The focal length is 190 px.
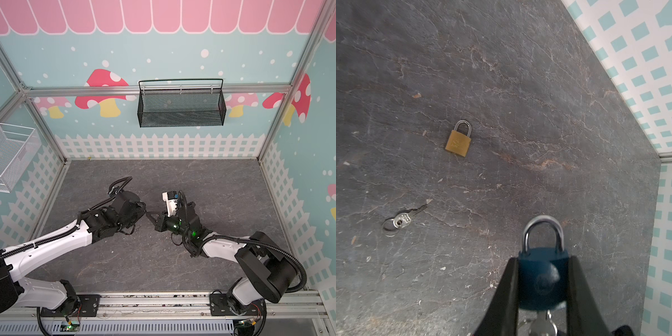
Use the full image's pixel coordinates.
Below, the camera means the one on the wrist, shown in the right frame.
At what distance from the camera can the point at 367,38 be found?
0.21 meters

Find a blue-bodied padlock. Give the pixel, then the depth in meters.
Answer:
(542, 279), 0.077 meters

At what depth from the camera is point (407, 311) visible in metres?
0.22

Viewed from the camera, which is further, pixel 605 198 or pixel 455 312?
pixel 605 198

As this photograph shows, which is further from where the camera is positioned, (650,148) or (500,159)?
(650,148)

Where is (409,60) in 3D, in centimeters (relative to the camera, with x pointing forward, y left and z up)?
(23.2, 10.2, 11.4)

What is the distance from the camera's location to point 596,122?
405 millimetres

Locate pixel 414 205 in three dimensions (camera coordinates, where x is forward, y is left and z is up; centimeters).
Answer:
(22.9, 9.4, -3.8)

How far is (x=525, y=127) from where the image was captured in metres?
0.30

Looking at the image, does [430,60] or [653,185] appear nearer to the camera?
[430,60]

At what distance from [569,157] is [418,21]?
29.3cm

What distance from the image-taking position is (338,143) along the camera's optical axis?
203 mm

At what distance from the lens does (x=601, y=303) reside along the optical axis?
389mm

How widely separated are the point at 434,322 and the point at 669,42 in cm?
62.6

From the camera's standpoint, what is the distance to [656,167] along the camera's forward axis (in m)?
0.58

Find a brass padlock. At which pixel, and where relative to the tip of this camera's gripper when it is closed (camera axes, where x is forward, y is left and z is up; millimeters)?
(458,142), offset (150, 70, 78)

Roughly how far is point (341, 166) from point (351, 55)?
0.10 metres

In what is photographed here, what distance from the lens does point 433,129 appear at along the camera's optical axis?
0.24m

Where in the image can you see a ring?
(390,226)

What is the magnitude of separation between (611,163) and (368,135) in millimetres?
458
